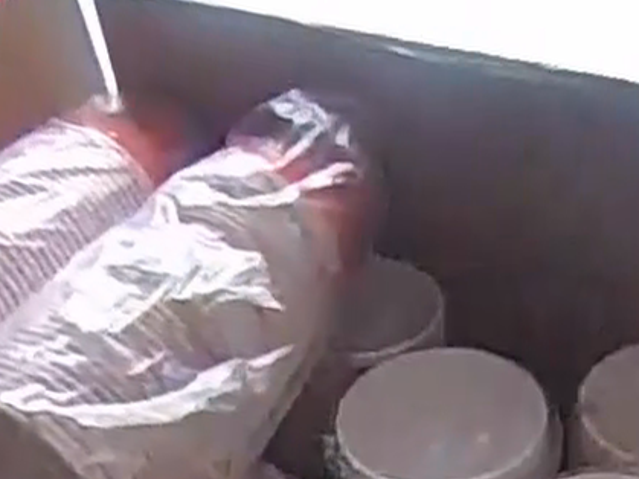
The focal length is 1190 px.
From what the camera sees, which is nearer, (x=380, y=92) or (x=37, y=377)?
(x=37, y=377)

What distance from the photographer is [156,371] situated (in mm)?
733

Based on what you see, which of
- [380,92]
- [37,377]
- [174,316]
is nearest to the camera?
[37,377]

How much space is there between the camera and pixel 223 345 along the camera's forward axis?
770 millimetres

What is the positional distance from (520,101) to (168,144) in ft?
0.935

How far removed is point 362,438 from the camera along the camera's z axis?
92.2 centimetres

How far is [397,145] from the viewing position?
1.058m

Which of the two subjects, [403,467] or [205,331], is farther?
[403,467]

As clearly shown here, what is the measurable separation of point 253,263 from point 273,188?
0.264ft

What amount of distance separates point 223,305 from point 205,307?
1.2cm

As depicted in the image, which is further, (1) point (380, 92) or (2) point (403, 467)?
(1) point (380, 92)

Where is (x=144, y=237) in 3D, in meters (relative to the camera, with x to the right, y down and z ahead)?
(-0.118, -0.001, 0.806)

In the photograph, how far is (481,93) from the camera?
0.958 meters

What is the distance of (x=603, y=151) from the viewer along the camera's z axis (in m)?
1.001

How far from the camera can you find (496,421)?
903mm

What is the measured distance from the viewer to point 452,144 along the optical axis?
103.7 centimetres

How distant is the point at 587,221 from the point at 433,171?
6.14 inches

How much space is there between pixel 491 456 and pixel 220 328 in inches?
9.96

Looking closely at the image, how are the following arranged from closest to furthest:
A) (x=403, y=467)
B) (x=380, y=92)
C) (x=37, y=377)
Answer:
(x=37, y=377)
(x=403, y=467)
(x=380, y=92)

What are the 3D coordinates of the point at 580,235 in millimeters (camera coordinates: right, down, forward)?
(250, -4, 1133)

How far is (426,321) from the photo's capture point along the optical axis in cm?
97.4

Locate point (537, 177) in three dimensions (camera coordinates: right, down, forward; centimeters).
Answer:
(19.6, -5.5, 106.1)

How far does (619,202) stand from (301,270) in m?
0.380
